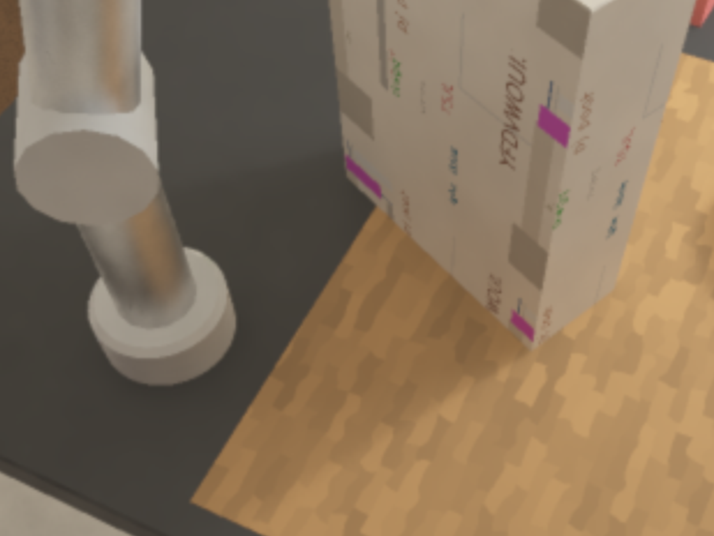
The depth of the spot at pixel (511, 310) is 51cm.
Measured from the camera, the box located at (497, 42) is 39cm away.
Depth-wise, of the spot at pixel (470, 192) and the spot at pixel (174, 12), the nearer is the spot at pixel (470, 192).
